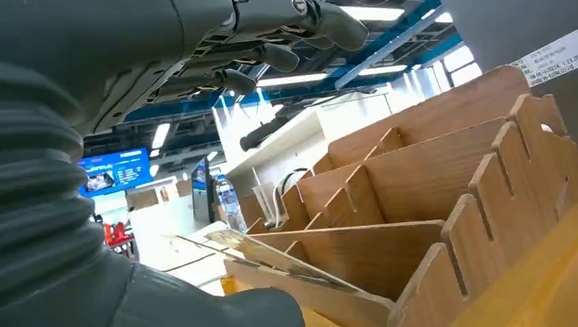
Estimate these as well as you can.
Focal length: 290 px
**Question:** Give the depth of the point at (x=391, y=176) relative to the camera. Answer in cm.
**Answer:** 19.6 centimeters

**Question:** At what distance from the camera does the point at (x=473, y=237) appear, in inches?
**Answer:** 4.1 inches

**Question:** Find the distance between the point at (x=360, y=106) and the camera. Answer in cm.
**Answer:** 60.0 centimeters

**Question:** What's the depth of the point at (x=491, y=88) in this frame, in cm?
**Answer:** 17.5 centimeters

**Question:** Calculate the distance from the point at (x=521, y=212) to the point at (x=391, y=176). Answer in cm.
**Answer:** 8.3 centimeters

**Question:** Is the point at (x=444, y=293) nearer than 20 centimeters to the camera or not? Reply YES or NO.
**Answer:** YES

